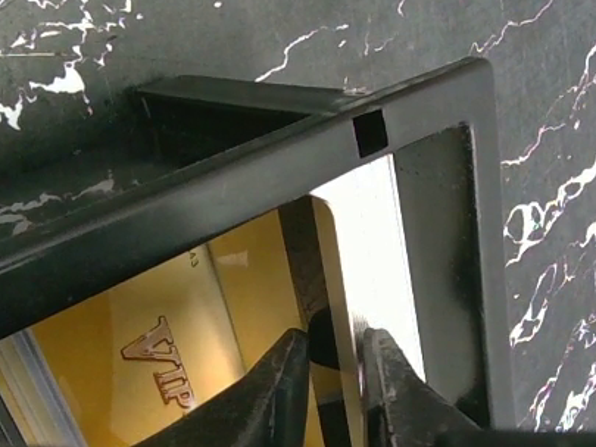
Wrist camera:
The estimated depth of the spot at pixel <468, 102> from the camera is 12.3 cm.
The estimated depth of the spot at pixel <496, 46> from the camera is 24.4 cm.
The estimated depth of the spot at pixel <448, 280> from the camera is 13.8 cm.
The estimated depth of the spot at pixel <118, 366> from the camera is 15.5 cm.
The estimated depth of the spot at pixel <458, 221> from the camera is 13.1 cm.
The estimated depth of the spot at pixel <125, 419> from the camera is 15.8 cm.
